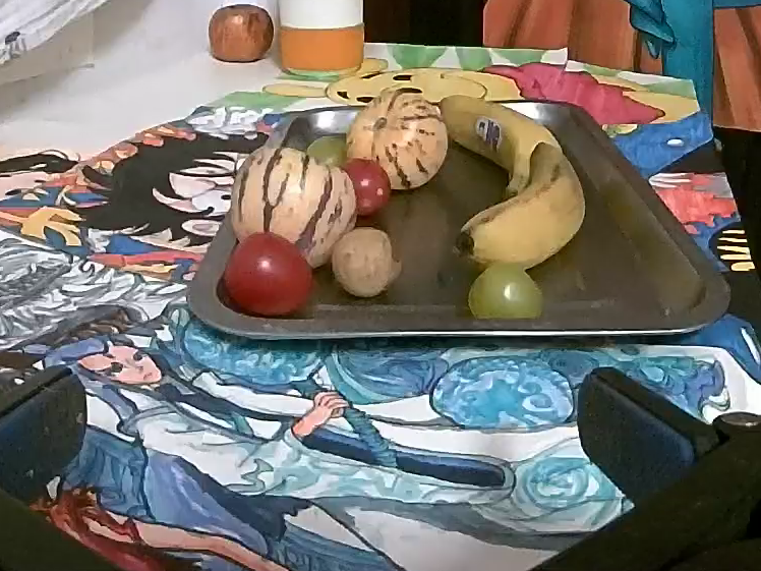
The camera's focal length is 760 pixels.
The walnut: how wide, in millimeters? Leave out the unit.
24

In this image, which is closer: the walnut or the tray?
walnut

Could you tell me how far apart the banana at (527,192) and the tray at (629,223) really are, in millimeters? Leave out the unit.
63

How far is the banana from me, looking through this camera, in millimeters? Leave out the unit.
318

